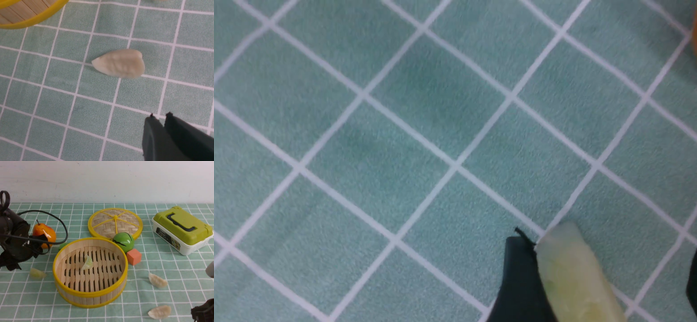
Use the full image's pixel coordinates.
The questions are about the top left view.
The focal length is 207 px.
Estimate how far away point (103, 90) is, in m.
0.247
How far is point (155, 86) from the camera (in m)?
0.230
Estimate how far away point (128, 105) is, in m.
0.236
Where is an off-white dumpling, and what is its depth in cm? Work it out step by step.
Position in the image: (119, 63)
Edges: (92, 63), (144, 63)
Apparent span = 144 - 92 = 52 px
Physical span ≈ 5.9 cm
Depth = focal length * physical span / apparent span = 207 * 5.9 / 52 = 23.5 cm
